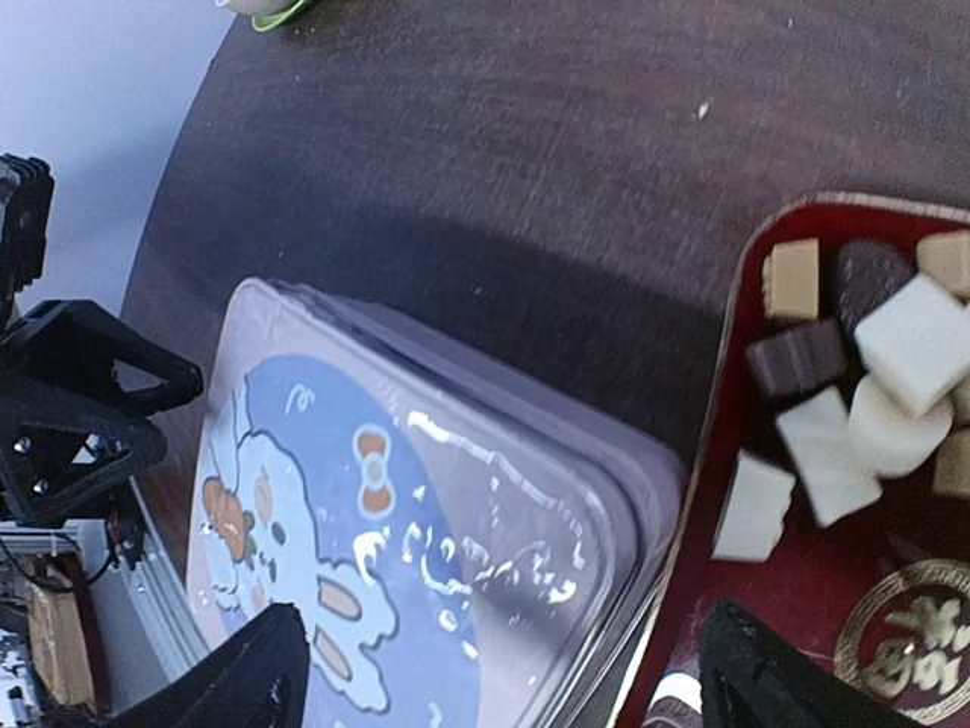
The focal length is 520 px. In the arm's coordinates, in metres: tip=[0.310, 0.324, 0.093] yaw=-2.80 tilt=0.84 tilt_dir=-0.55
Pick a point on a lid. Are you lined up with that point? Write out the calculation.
Lid: pixel (452, 552)
Going straight down, the gripper lands at: (533, 620)
Gap right in the image ≈ -0.022 m
Gap up in the image ≈ 0.014 m
Image right, in the arm's axes = (cos(yaw), sin(yaw)) = (cos(-2.80), sin(-2.80)) = (-0.942, -0.335)
Image up, in the arm's axes = (-sin(yaw), cos(yaw)) = (0.335, -0.942)
Move = gap right * image right + gap up * image up = -0.022 * (-0.942, -0.335) + 0.014 * (0.335, -0.942) = (0.025, -0.006) m
New position = tip + move = (0.310, 0.324) + (0.025, -0.006) = (0.335, 0.318) m
Length of the move = sqrt(0.025^2 + (-0.006)^2) = 0.026 m
Lined up (within 0.02 m)? 0.026 >= 0.02, so no
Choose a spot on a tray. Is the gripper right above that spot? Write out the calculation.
Tray: pixel (826, 590)
Going straight down, the gripper lands at: (533, 620)
Gap right in the image ≈ 0.062 m
Gap up in the image ≈ -0.008 m (measured parallel to the ground, though from here the point appears above the landing spot)
Image right, in the arm's axes = (cos(yaw), sin(yaw)) = (cos(-2.80), sin(-2.80)) = (-0.942, -0.335)
Image up, in the arm's axes = (-sin(yaw), cos(yaw)) = (0.335, -0.942)
Move = gap right * image right + gap up * image up = 0.062 * (-0.942, -0.335) + (-0.008) * (0.335, -0.942) = (-0.061, -0.013) m
New position = tip + move = (0.310, 0.324) + (-0.061, -0.013) = (0.249, 0.311) m
Length of the move = sqrt((-0.061)^2 + (-0.013)^2) = 0.062 m
Lined up (within 0.02 m)? 0.062 >= 0.02, so no
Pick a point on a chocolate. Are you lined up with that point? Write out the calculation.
Chocolate: pixel (804, 357)
Going straight down, the gripper lands at: (533, 620)
Gap right in the image ≈ 0.058 m
Gap up in the image ≈ 0.058 m
Image right, in the arm's axes = (cos(yaw), sin(yaw)) = (cos(-2.80), sin(-2.80)) = (-0.942, -0.335)
Image up, in the arm's axes = (-sin(yaw), cos(yaw)) = (0.335, -0.942)
Move = gap right * image right + gap up * image up = 0.058 * (-0.942, -0.335) + 0.058 * (0.335, -0.942) = (-0.035, -0.074) m
New position = tip + move = (0.310, 0.324) + (-0.035, -0.074) = (0.275, 0.250) m
Length of the move = sqrt((-0.035)^2 + (-0.074)^2) = 0.082 m
Lined up (within 0.02 m)? 0.082 >= 0.02, so no
